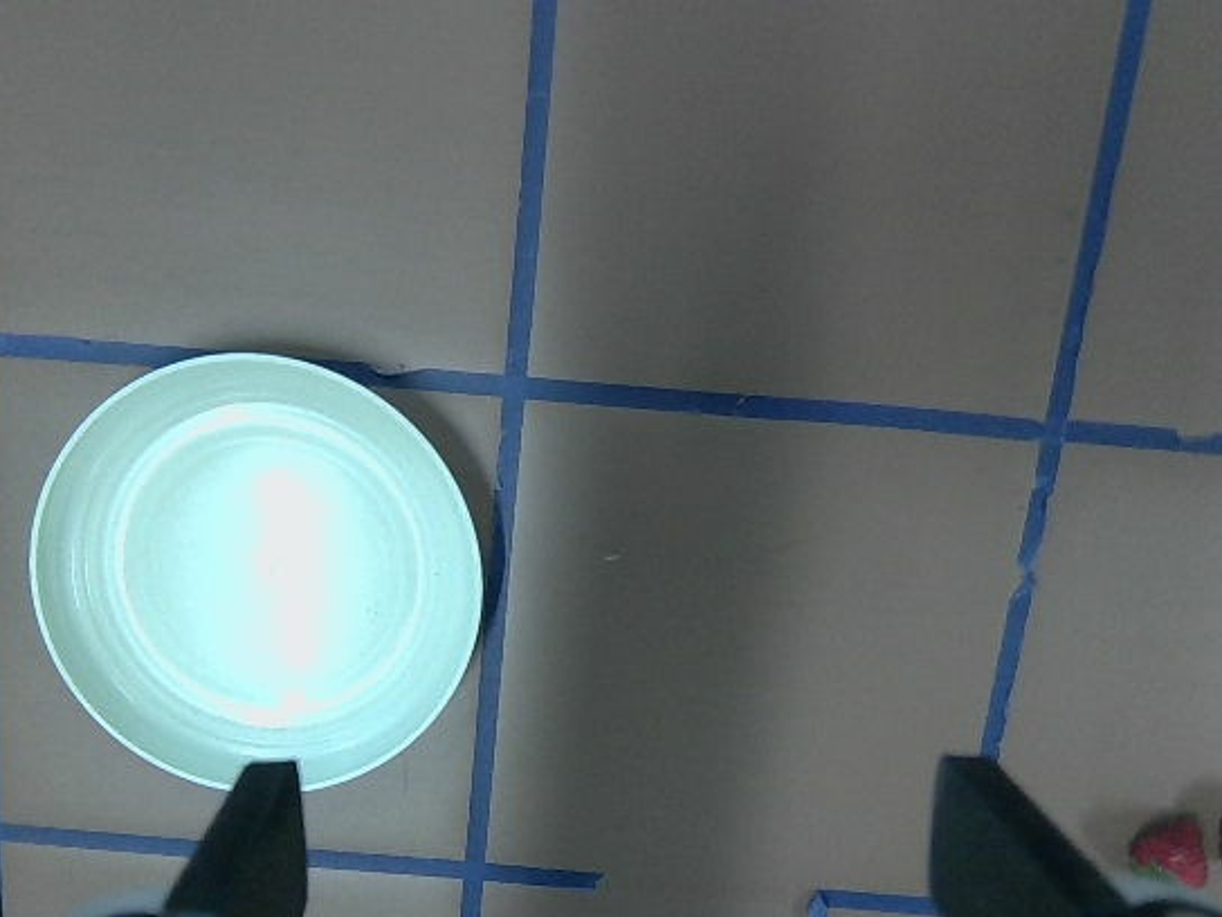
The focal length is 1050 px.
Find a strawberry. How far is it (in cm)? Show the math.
Location: (1166, 848)
Endpoints: (1169, 816), (1169, 877)
Size in the image = 877 - 816 = 61 px
True size ≈ 2.9 cm
Depth = focal length × true size / size in the image = 1050 × 2.9 / 61 = 49.9 cm
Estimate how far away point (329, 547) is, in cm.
47.0
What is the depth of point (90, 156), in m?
0.44
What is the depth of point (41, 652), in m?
0.49
